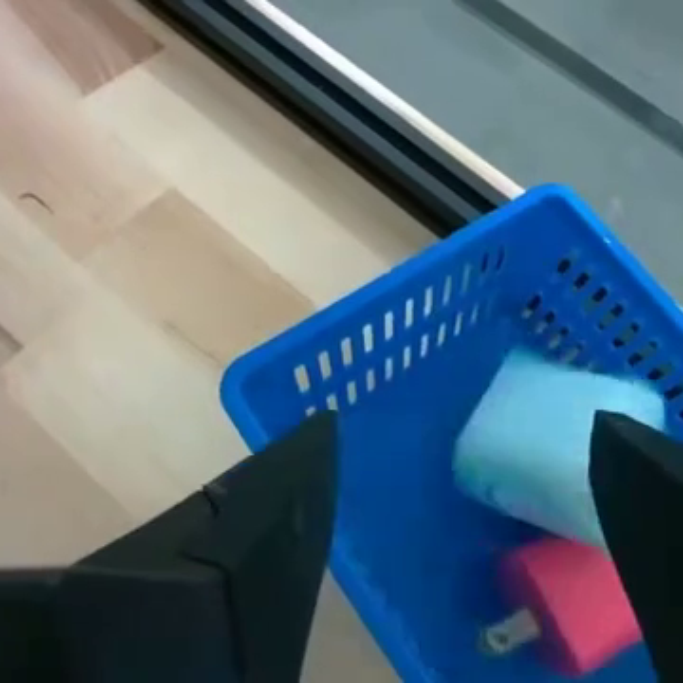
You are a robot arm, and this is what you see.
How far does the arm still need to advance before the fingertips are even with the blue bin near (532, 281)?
Still 9.4 cm.
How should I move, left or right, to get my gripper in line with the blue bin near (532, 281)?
right
